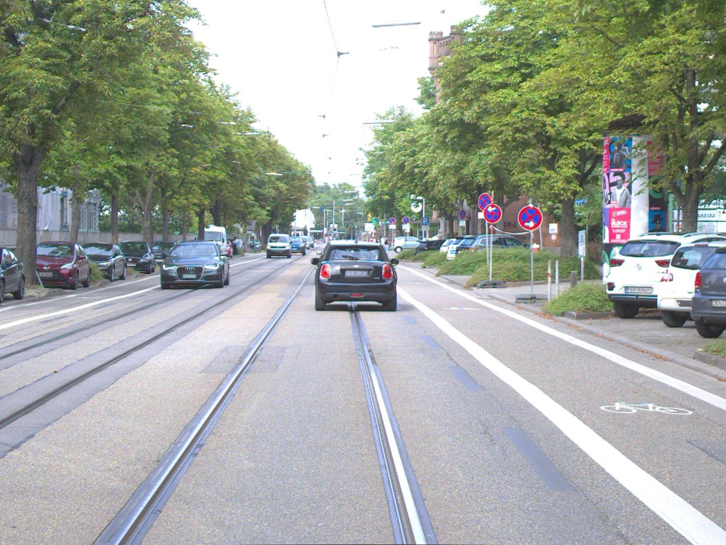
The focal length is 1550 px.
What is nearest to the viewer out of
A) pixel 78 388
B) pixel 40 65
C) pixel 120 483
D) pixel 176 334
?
pixel 120 483

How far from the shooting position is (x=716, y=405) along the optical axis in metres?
14.7

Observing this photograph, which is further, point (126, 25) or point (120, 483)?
point (126, 25)

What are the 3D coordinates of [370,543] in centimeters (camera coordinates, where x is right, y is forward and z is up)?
(3, 772, -134)

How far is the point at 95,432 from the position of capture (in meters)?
11.9

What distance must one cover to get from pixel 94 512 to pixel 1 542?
932 millimetres

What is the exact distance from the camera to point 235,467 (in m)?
10.2

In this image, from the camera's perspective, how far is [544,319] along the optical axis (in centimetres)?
3000

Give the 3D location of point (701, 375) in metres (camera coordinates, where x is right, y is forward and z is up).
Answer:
(3.91, 17.98, -1.19)

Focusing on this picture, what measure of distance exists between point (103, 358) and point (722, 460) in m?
9.82

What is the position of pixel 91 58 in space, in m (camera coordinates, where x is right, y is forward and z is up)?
(-7.57, 43.32, 5.92)

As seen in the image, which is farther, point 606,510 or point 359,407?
point 359,407

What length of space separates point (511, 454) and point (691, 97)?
23294 mm

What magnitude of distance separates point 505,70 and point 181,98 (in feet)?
60.9

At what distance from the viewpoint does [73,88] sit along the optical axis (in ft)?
136

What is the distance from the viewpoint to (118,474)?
9.79 m

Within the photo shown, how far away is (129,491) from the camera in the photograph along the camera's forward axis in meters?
9.24

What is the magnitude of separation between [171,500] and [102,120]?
4168cm

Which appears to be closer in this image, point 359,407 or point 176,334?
point 359,407

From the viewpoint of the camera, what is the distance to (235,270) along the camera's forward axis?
154 feet

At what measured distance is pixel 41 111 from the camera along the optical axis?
39630mm

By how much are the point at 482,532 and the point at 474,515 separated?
574 mm

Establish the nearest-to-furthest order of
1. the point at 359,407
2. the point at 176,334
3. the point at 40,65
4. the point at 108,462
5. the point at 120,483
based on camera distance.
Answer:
the point at 120,483, the point at 108,462, the point at 359,407, the point at 176,334, the point at 40,65
